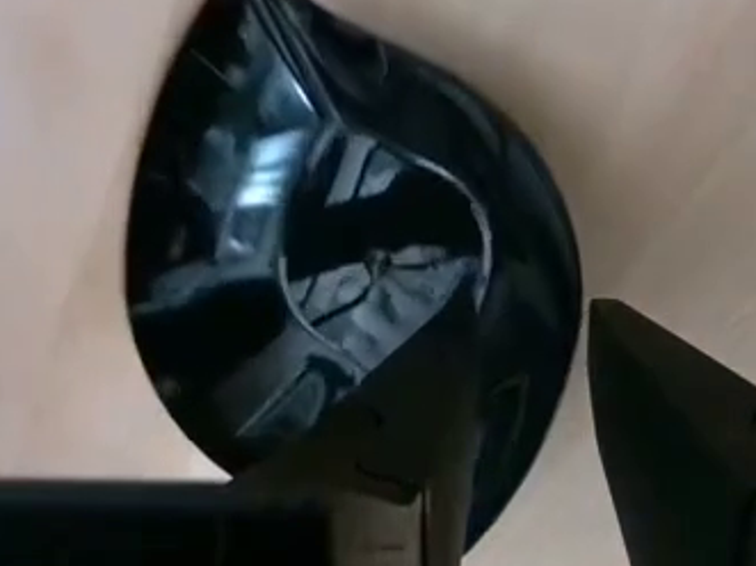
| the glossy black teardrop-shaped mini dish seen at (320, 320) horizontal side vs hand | left |
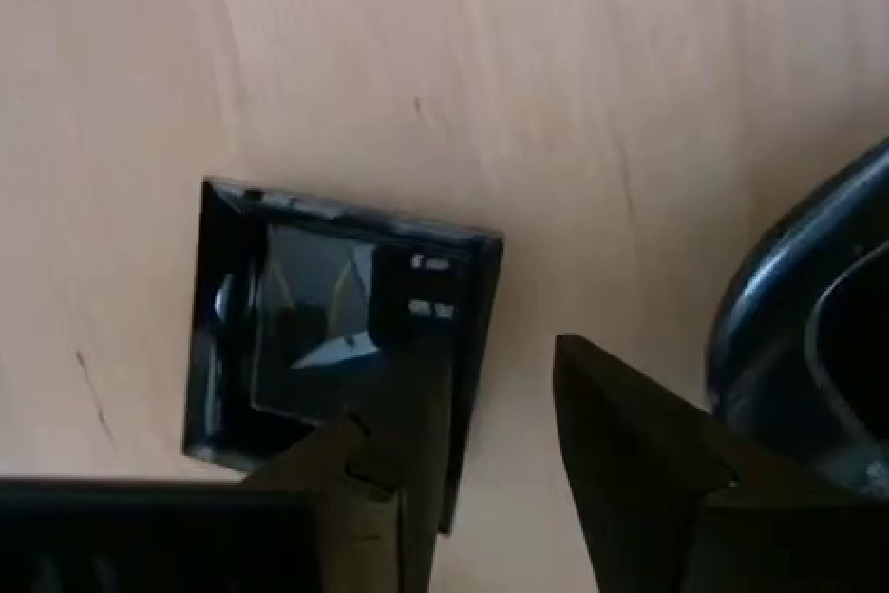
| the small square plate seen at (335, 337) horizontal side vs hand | left |
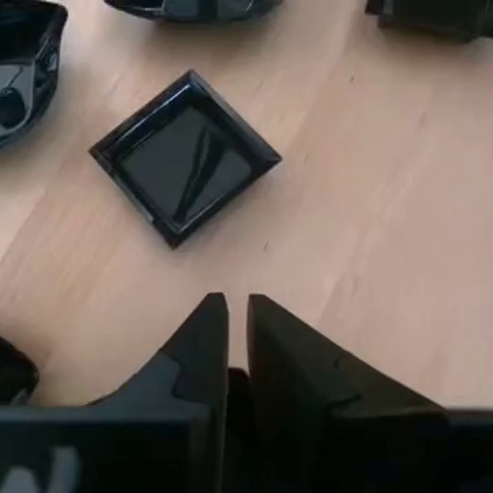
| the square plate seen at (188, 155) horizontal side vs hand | left |
